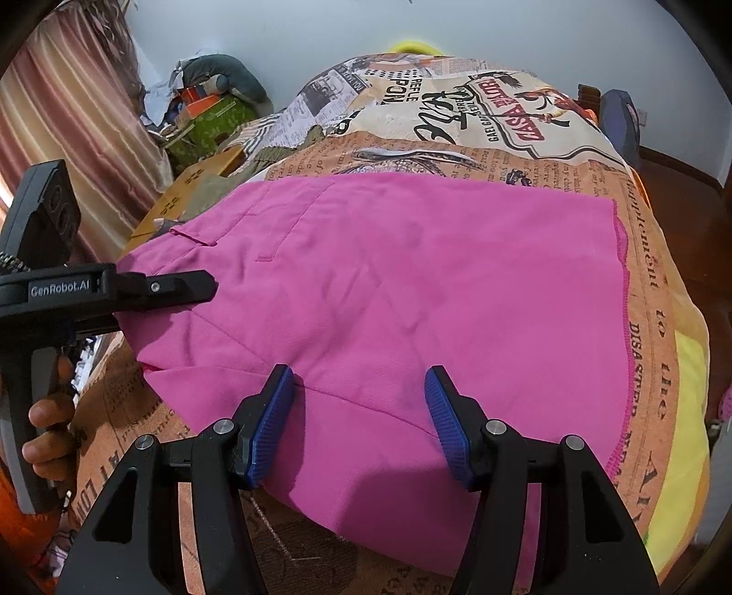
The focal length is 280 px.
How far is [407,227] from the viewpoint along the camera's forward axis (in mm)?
171

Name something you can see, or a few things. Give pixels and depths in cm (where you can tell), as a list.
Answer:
- wooden floor (686, 174)
- cardboard box (169, 200): 70.2 cm

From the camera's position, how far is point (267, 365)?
0.402ft

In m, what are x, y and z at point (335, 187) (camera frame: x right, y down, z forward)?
(-0.018, -0.092, 0.211)

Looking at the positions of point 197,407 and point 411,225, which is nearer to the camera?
point 197,407

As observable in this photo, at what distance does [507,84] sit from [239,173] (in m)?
0.545

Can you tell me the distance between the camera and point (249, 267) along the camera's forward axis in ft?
0.528

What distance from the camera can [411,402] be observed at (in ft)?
0.359

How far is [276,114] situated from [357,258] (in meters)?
1.028

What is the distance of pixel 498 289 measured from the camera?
13.3 cm

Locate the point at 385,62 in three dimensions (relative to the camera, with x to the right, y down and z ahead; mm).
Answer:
(67, -578, 492)

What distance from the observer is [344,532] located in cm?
7.6

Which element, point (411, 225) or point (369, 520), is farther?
point (411, 225)

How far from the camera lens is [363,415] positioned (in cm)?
10.7

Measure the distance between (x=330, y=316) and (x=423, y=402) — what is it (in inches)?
2.35

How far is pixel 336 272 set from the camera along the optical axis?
0.154m

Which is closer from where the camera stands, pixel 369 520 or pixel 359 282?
pixel 369 520

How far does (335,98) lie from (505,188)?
508 millimetres
